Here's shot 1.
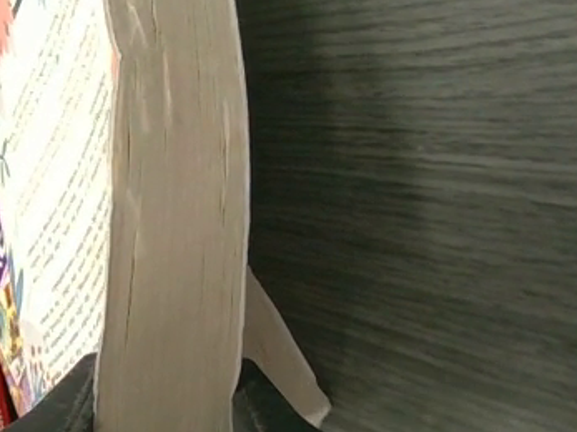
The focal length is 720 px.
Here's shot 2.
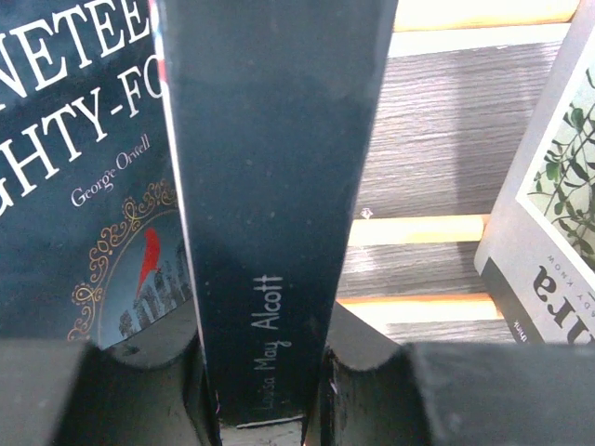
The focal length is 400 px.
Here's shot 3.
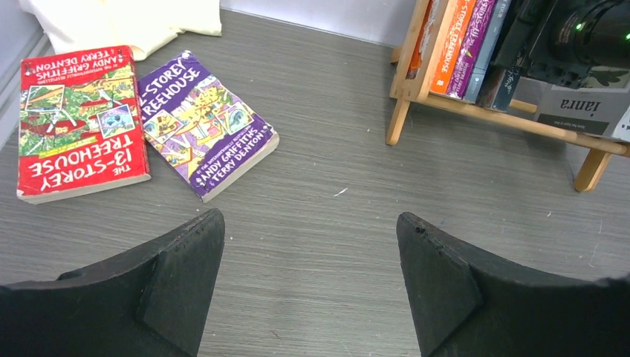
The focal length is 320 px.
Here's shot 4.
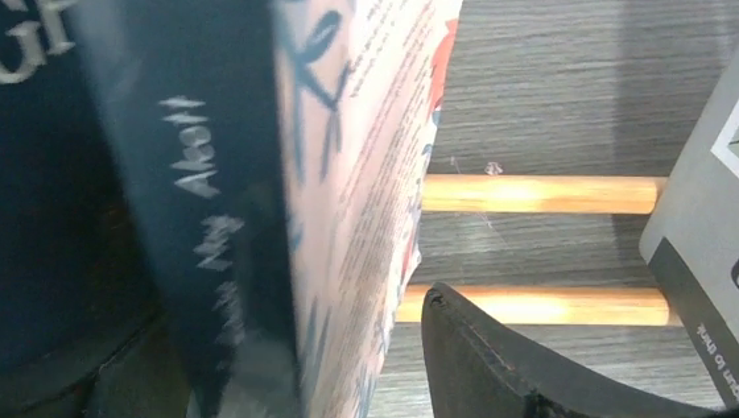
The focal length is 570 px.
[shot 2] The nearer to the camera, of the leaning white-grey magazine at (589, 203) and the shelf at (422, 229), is the leaning white-grey magazine.
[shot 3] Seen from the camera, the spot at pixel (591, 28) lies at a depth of 29.4 cm.
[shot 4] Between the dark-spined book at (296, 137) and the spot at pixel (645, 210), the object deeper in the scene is the spot at pixel (645, 210).
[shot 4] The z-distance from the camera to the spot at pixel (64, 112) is 8.8 cm.
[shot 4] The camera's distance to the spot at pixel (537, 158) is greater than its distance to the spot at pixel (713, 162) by 6.7 cm.
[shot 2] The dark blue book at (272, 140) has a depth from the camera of 5.3 cm.
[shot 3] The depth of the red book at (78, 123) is 38.9 cm.
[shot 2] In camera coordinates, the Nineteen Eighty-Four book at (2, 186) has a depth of 8.2 cm.
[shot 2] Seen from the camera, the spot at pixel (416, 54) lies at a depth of 28.8 cm.
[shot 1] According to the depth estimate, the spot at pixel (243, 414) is 10.8 cm from the camera.
